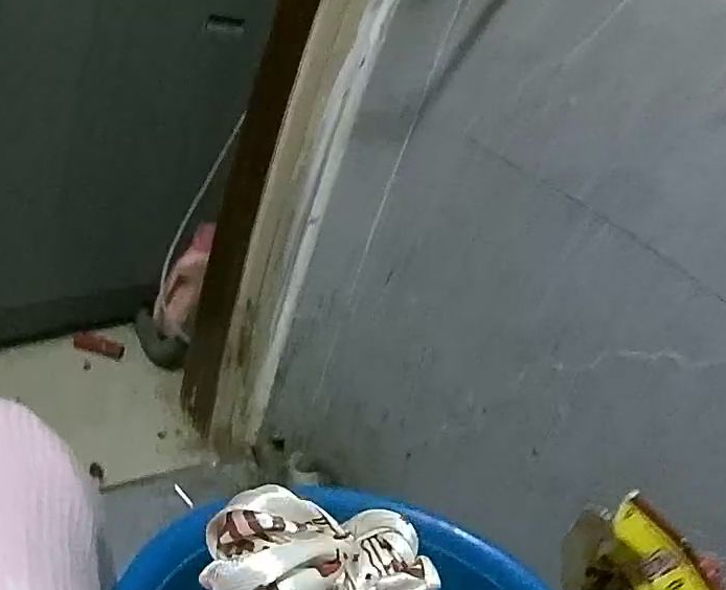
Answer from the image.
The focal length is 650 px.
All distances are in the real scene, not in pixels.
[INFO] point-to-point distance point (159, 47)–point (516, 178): 60.0 cm.
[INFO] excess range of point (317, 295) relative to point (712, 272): 34.9 cm.
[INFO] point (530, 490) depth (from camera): 68.0 cm.
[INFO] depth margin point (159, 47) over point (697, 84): 40.6 cm.
